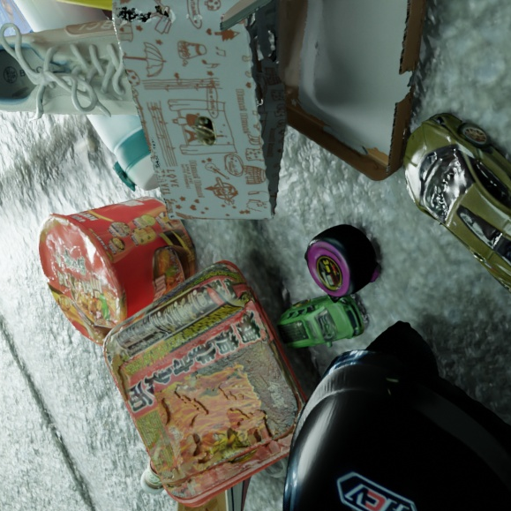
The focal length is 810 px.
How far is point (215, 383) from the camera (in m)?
0.72
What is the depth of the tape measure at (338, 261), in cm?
65.9
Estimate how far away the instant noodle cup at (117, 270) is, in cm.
82.5
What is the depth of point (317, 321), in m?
0.70
